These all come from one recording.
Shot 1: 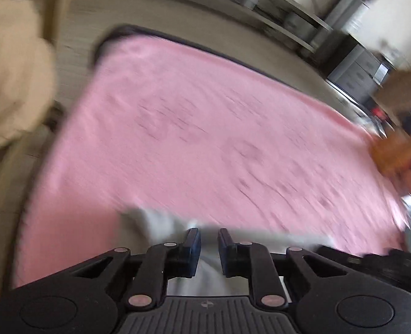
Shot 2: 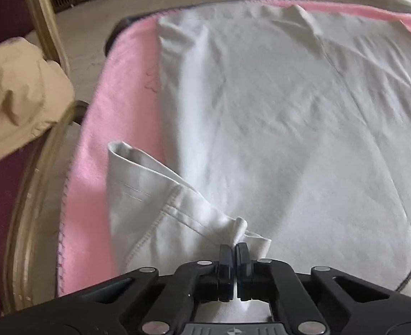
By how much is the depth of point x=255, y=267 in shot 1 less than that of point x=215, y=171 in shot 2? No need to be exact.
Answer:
118 millimetres
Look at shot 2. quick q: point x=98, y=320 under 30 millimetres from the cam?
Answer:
No
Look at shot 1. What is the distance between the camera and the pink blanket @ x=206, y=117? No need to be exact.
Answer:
About 235 millimetres
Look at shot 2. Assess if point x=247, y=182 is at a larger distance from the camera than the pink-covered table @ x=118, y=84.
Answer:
No
